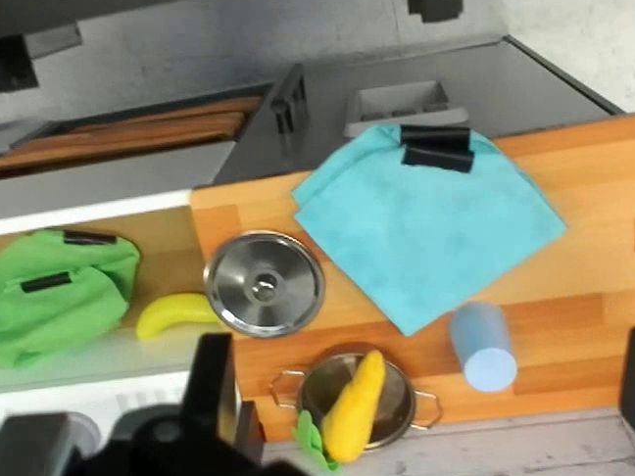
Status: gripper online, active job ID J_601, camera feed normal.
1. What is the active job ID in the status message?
The active job ID is J_601.
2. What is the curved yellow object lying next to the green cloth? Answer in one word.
Banana
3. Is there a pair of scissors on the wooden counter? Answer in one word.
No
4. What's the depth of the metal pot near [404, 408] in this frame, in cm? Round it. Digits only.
61
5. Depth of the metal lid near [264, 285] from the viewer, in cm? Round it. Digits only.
59
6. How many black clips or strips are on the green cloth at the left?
There are two.
